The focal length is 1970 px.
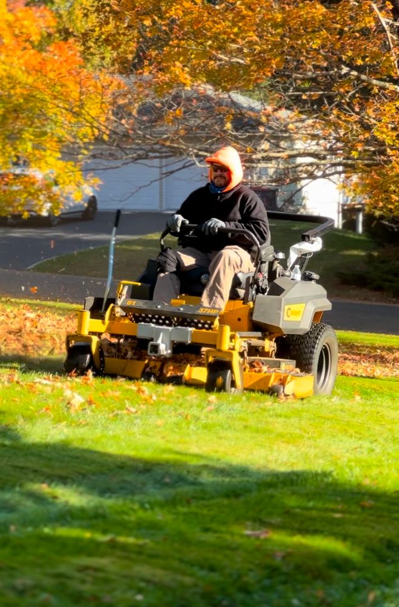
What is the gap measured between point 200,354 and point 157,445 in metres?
6.29

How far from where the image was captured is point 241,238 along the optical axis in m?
18.4

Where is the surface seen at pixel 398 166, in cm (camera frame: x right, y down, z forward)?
(261, -181, 2594)

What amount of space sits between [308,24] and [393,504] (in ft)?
50.1

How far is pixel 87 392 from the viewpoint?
1598cm

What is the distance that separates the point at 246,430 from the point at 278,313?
3786mm

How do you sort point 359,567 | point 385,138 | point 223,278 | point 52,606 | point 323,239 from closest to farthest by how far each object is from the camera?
point 52,606 < point 359,567 < point 223,278 < point 385,138 < point 323,239

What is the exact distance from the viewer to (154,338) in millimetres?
17203

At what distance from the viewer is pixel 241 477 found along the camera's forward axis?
1127 centimetres

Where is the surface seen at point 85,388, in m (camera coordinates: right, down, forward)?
(-0.95, 0.71, 16.36)

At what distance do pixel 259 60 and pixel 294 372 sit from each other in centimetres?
878

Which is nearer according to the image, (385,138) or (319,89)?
(385,138)

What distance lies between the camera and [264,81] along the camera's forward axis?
29.2 meters

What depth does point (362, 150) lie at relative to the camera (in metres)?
27.6

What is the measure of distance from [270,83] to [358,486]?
18653 mm

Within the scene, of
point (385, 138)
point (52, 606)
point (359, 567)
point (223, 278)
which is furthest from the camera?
point (385, 138)

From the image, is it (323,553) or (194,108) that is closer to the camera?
(323,553)

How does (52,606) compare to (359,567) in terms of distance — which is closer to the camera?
(52,606)

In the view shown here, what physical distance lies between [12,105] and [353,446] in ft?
56.6

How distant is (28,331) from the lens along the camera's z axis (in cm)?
2627

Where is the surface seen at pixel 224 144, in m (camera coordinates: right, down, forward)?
(0.39, -2.49, 30.84)

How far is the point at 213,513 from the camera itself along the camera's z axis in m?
9.66

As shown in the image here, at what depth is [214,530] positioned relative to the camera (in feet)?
29.8
